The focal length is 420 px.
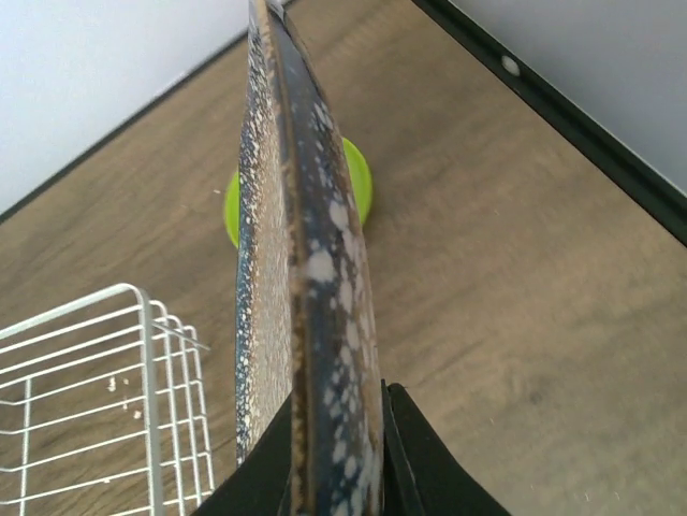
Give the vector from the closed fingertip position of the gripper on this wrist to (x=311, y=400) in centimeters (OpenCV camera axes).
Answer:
(-0.5, -1.8, -4.5)

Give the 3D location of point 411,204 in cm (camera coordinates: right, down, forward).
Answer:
(6.6, -5.0, 39.2)

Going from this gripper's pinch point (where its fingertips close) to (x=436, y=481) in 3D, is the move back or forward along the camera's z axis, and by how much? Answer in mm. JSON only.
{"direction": "back", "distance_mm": 41}

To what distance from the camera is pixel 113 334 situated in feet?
1.295

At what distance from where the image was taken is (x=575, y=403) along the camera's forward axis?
0.308 metres

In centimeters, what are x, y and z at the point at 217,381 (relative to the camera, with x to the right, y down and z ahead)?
(-11.6, 11.5, 39.1)

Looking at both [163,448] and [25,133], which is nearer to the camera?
[163,448]

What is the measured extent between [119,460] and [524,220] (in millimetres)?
432

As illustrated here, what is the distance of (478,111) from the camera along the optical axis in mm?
402

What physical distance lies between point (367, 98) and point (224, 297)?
0.254 metres

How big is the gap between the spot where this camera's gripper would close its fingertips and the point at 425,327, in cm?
27.0

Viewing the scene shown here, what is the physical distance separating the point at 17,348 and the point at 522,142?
0.578 meters

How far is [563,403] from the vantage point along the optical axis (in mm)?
310

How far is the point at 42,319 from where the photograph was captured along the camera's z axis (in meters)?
0.341

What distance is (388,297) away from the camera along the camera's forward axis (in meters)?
0.372

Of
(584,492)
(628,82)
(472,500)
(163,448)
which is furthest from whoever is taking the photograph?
(163,448)

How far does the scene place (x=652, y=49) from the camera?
1.004 feet

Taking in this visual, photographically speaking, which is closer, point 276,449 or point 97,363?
point 276,449

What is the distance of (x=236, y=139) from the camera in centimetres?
47.6

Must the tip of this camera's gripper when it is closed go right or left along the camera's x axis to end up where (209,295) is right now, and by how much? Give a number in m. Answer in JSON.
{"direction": "left", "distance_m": 0.134}

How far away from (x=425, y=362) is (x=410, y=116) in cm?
24.1

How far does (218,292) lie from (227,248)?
4.7cm

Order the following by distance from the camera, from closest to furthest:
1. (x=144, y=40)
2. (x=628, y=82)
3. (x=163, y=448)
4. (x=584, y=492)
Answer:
(x=584, y=492) < (x=628, y=82) < (x=163, y=448) < (x=144, y=40)

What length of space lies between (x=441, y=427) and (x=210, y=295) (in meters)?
0.250

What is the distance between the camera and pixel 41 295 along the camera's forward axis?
19.06 inches

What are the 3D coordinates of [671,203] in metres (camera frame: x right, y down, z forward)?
(0.272, -0.045, 0.342)

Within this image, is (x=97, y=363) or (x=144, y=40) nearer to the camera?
(x=97, y=363)
